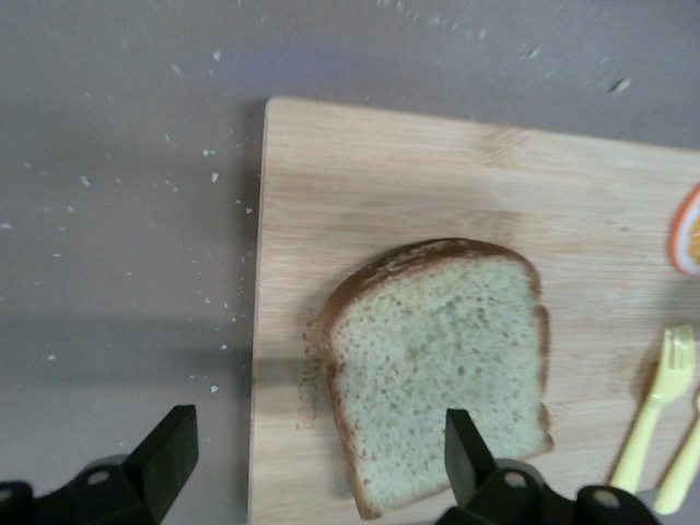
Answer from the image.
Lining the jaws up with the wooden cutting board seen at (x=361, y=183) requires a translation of 15 mm right and 91 mm up.
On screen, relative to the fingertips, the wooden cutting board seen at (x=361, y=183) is higher.
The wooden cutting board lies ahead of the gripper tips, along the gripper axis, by 18 mm.
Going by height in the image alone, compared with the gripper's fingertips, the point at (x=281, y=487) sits lower.
